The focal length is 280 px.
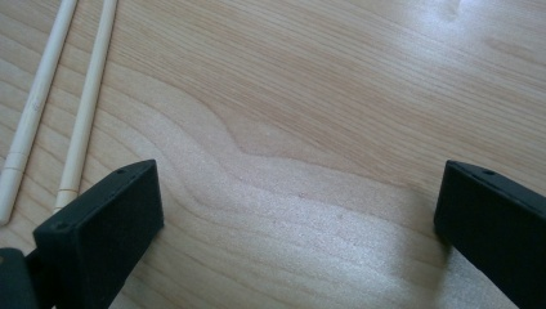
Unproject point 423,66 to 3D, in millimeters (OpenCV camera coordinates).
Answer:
(69, -40, 127)

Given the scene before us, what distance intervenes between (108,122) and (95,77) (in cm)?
2.6

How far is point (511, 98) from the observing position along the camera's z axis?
0.390 ft

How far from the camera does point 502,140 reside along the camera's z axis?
0.11m

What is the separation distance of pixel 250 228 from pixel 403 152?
65mm

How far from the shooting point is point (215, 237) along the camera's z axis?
9.4 cm

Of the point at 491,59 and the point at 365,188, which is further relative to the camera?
the point at 491,59

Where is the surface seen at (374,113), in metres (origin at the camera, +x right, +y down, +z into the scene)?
(0.042, -0.017, 0.116)

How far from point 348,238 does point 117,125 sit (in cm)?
9.9

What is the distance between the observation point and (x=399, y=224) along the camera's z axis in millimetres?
96

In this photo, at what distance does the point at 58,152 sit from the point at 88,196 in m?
0.06

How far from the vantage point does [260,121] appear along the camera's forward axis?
0.374 feet

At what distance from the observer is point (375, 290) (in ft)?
0.28

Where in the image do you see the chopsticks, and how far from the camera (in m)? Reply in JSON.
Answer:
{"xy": [84, 122], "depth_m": 0.113}

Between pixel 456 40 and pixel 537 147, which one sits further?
pixel 456 40

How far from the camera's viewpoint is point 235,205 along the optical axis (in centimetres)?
9.9

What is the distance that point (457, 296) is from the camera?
0.09 metres

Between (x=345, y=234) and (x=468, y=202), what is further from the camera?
(x=345, y=234)
